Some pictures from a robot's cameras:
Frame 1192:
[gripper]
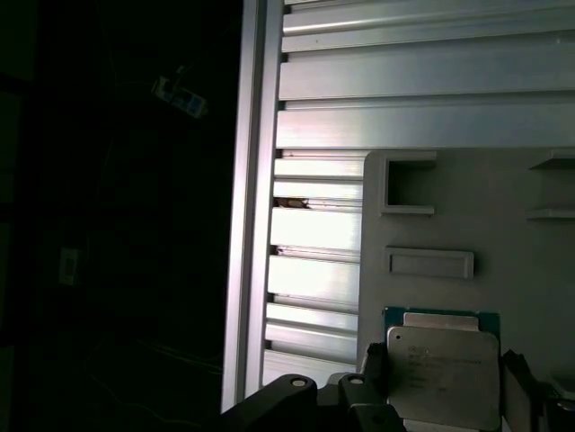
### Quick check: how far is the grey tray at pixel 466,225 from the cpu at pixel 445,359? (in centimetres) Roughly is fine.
9

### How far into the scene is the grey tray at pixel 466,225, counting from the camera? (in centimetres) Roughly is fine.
20

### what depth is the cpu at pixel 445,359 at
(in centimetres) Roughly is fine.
15

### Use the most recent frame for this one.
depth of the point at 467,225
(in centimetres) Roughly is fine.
20

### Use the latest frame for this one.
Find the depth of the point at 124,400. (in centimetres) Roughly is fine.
129

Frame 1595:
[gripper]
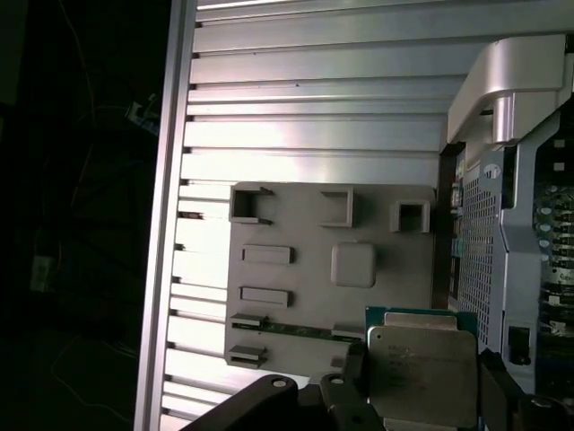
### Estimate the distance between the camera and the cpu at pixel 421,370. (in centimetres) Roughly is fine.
15

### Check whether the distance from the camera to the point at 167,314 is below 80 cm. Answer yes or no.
Yes.

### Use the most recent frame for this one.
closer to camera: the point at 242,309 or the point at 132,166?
point at 242,309

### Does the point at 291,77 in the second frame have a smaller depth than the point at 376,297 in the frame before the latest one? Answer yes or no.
No.

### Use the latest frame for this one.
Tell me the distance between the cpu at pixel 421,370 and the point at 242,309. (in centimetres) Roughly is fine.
22

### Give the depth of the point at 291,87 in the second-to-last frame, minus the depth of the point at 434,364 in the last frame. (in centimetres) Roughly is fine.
10

